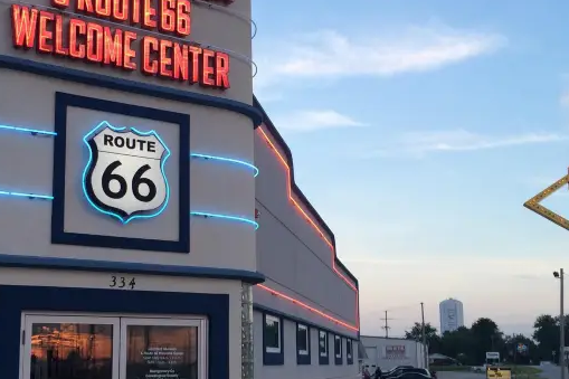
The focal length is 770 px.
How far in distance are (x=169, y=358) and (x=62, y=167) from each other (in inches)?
112

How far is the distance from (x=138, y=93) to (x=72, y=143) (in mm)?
1233

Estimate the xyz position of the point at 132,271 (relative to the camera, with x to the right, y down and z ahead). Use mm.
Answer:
(-1950, 1046, 9811)

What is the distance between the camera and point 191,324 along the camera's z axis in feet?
34.0

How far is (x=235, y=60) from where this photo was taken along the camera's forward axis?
1166 cm

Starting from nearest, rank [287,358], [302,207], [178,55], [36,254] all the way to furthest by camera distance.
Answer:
[36,254]
[178,55]
[287,358]
[302,207]

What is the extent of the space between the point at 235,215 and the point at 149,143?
5.32 feet

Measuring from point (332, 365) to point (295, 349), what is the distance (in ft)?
25.0

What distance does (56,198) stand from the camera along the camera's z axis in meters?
9.48

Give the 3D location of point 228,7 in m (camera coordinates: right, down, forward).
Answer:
(-0.85, -2.75, 11.78)

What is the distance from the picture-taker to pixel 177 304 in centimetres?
1016

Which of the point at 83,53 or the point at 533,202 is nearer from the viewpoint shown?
the point at 83,53

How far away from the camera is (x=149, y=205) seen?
1021 centimetres

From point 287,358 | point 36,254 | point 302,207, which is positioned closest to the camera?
point 36,254

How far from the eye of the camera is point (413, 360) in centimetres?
6706

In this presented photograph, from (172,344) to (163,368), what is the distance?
0.33m

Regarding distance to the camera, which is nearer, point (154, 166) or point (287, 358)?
point (154, 166)

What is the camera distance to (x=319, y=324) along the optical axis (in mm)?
24118

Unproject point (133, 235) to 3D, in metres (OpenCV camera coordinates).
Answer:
(-1.97, 0.60, 10.03)

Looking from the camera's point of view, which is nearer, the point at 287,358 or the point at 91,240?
the point at 91,240

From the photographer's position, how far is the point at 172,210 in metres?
10.4

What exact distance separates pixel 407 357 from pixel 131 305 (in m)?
60.0

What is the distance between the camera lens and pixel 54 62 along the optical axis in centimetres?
987
